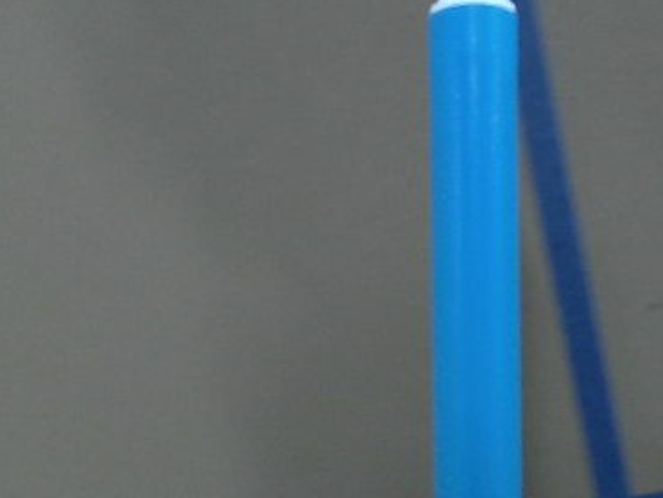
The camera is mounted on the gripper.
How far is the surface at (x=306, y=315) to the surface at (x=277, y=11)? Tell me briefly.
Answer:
They're about 0.091 m apart.
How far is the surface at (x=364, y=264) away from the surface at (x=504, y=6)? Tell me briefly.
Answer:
Around 0.134 m, point to point.
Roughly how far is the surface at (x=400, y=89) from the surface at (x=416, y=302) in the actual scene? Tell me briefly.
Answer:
Around 0.063 m, point to point.
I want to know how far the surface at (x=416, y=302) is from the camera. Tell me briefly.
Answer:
0.249 m or so.
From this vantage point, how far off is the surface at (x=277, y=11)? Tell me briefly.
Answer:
About 0.243 m.
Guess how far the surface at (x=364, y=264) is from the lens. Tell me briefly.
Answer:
About 0.251 m from the camera.
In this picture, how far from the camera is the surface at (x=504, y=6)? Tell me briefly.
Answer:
Looks like 0.125 m.
